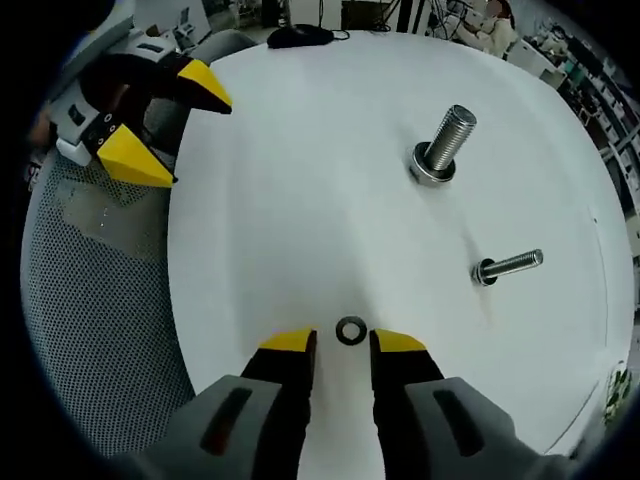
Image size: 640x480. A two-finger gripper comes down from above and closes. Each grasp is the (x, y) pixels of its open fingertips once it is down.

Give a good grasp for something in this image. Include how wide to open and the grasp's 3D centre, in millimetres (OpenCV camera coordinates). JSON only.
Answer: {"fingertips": [[426, 115], [466, 180]], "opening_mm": 59, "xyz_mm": [77, -64, 118]}

